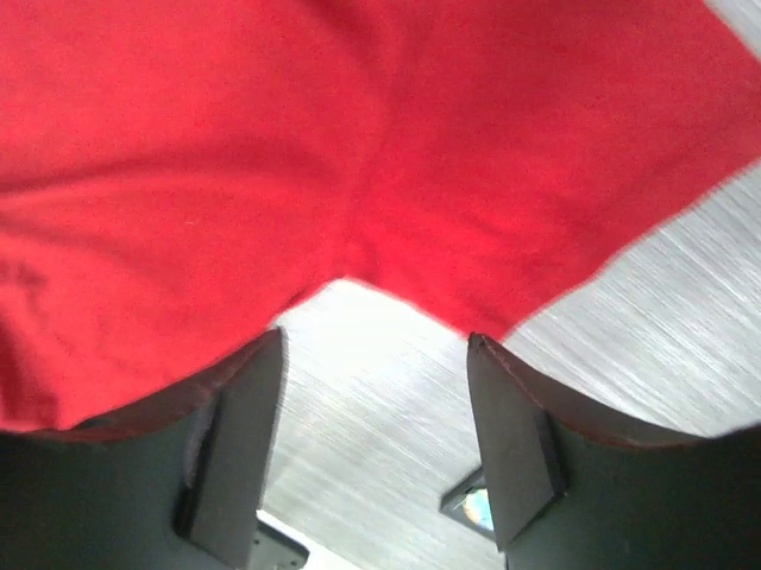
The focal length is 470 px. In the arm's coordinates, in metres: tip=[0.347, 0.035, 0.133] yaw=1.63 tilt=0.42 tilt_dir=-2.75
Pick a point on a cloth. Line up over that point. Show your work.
Cloth: at (212, 159)
Where the gripper would land: (408, 221)
Gap right in the image: about -0.108 m
Gap up in the image: about 0.028 m
Image right, in the arm's axes = (cos(yaw), sin(yaw)) = (cos(1.63), sin(1.63)) = (-0.059, 0.998)
Image up, in the arm's axes = (-sin(yaw), cos(yaw)) = (-0.998, -0.059)
Move = gap right * image right + gap up * image up = -0.108 * (-0.059, 0.998) + 0.028 * (-0.998, -0.059) = (-0.022, -0.109) m
New position = tip + move = (0.347, 0.035) + (-0.022, -0.109) = (0.325, -0.074) m
Distance to move = sqrt((-0.022)^2 + (-0.109)^2) = 0.111 m
Lined up before moving (within 0.02 m)? 0.111 >= 0.02, so no
